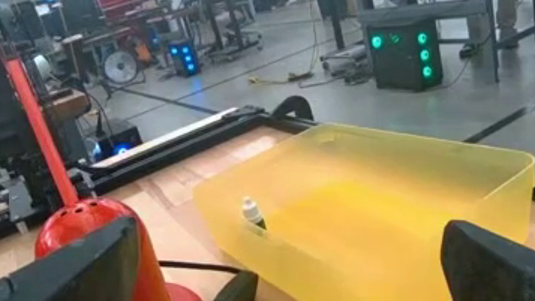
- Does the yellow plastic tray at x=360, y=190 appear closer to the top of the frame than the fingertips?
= yes
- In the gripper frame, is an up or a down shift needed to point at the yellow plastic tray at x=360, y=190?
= down
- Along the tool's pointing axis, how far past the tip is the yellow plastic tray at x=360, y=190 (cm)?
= 38.8
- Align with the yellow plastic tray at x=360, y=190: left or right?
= right
